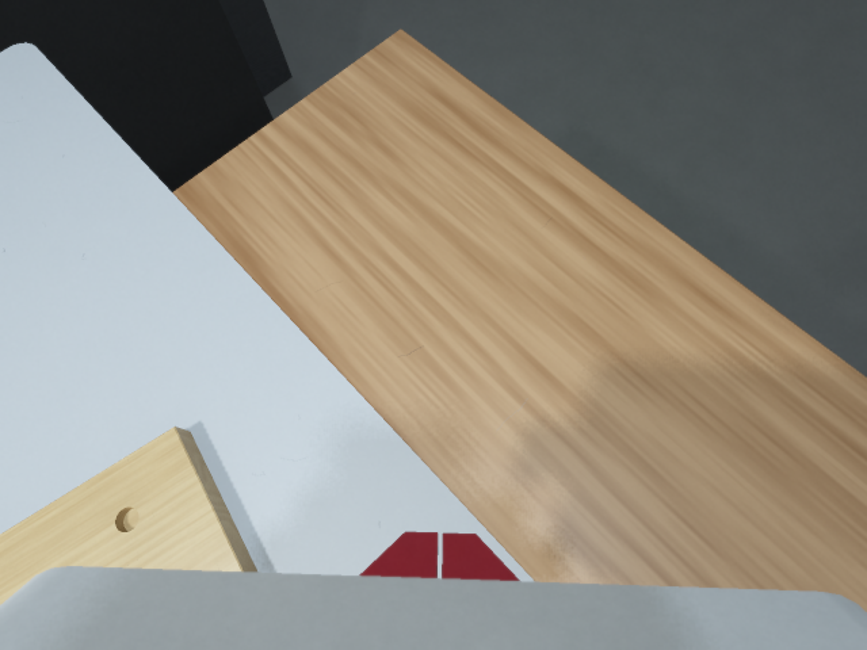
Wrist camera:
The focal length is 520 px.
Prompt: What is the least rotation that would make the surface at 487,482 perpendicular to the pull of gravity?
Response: 0°

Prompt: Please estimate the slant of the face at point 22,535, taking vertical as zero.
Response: 90°

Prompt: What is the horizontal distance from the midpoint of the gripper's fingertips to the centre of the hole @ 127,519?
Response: 12.7cm

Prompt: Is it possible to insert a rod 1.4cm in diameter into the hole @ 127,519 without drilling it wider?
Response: no

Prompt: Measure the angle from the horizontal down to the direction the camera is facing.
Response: 69°

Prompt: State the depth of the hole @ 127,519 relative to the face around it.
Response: 0.5cm

